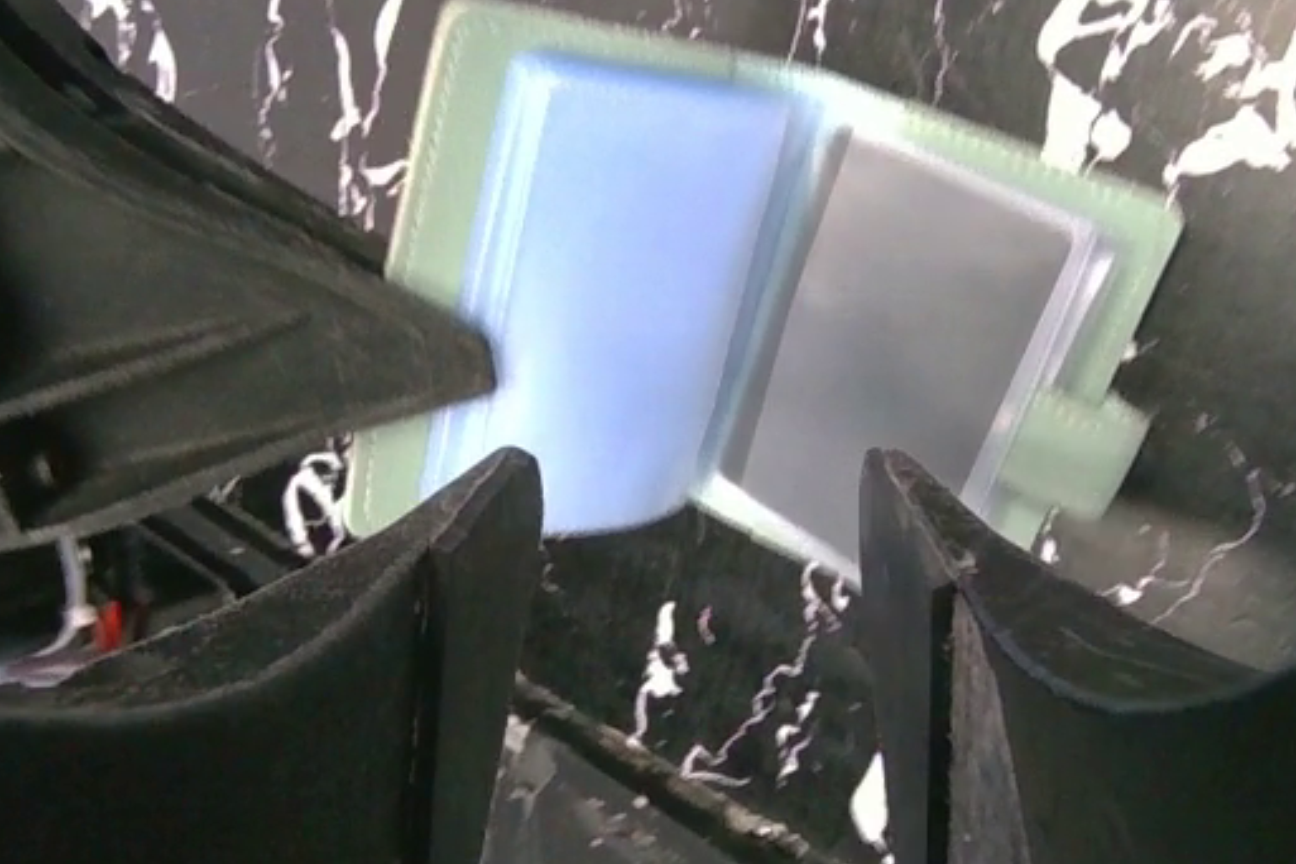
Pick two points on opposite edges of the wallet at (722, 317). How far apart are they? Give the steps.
Real size ~ 13.3 cm
Edge pixels: (390, 259), (1110, 385)
Apparent size = sqrt((1110 - 390)**2 + (385 - 259)**2) = 731 px
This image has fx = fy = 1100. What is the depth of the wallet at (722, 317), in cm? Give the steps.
Depth = focal length * real size / apparent size = 1100 * 13.3 / 731 = 20.0 cm
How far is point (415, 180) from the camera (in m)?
0.184
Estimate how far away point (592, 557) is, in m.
0.297
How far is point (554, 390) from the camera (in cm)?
20.4
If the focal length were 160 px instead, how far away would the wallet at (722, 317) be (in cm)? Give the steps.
Depth = focal length * real size / apparent size = 160 * 13.3 / 731 = 2.9 cm
